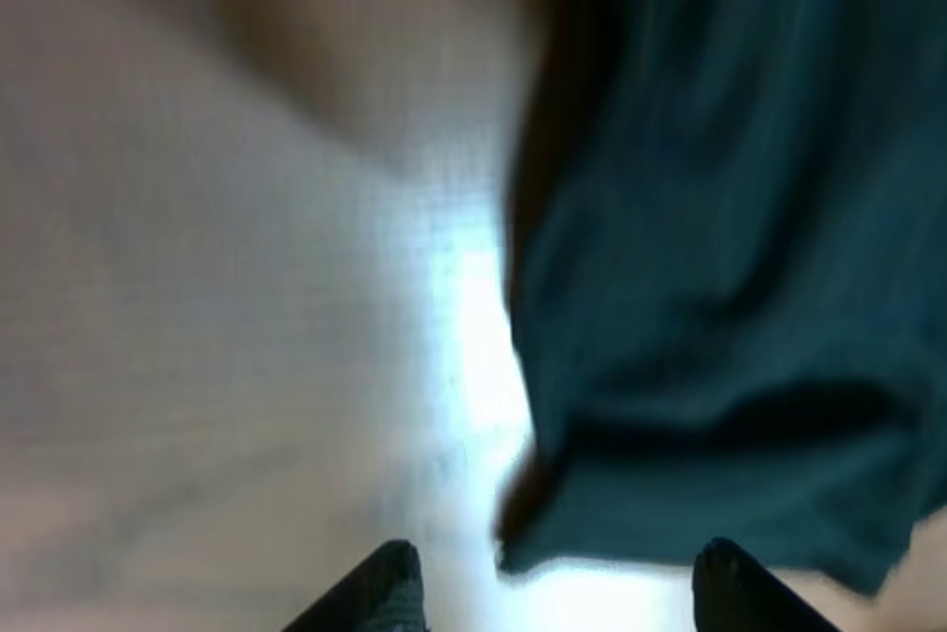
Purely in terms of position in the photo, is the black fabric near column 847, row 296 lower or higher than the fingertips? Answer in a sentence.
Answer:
The black fabric near column 847, row 296 is higher in the photo.
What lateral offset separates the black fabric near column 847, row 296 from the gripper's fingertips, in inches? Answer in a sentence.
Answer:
Measured sideways from the fingers, the position of the black fabric near column 847, row 296 is 3.3 in to the right.
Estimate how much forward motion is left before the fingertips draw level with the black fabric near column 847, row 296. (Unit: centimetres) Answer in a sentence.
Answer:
The approach-axis offset between the TCP and the black fabric near column 847, row 296 is 10.0 cm.
